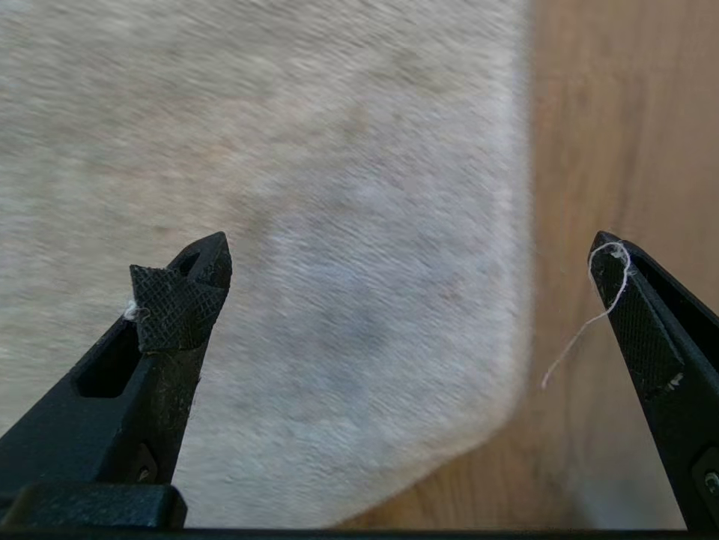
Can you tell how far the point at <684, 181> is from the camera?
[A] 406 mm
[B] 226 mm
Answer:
[A] 406 mm
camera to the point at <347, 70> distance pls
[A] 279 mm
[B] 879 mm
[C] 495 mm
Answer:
[A] 279 mm
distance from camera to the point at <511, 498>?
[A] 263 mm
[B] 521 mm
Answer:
[B] 521 mm
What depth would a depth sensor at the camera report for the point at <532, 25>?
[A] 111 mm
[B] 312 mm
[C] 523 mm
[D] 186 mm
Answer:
[B] 312 mm
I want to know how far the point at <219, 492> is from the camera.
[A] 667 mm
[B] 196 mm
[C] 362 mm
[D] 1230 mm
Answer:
[C] 362 mm
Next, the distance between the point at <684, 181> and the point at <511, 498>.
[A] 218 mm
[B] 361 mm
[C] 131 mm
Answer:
[B] 361 mm
